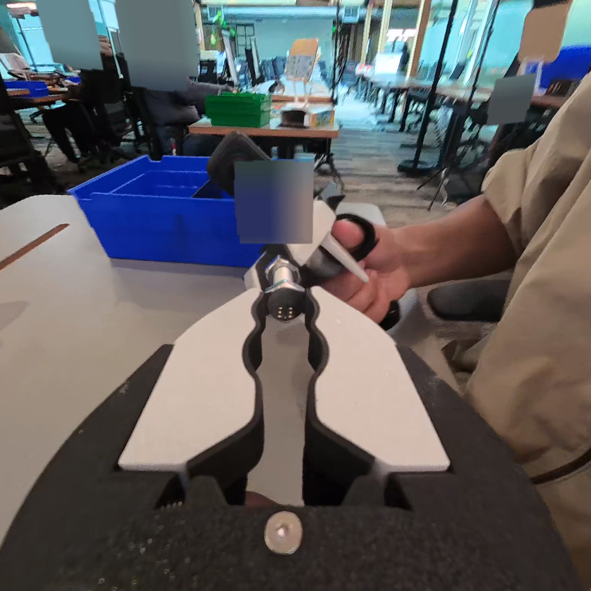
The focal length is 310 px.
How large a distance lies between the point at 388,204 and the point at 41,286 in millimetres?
2817

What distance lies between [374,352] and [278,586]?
2.39 inches

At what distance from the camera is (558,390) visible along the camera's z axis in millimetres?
253

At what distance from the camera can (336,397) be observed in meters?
0.076

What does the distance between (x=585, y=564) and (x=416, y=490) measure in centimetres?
28.0

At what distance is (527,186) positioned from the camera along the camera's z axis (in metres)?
0.363

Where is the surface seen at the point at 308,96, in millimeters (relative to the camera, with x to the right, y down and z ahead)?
(89, -1469, 2447)

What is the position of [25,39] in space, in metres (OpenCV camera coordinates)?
(-3.436, -3.223, 4.120)

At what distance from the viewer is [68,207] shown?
2.099 ft

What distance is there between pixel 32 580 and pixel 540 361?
0.330 meters

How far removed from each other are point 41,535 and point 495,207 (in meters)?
0.461

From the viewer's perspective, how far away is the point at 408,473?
60 millimetres

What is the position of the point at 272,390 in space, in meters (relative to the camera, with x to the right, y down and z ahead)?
(-0.021, 0.088, 0.283)

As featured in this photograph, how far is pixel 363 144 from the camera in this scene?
4.895 metres

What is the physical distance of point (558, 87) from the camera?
1.776 meters

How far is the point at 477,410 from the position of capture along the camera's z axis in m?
0.288

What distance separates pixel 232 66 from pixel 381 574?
2916 millimetres

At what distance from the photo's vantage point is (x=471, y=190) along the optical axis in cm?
298.2
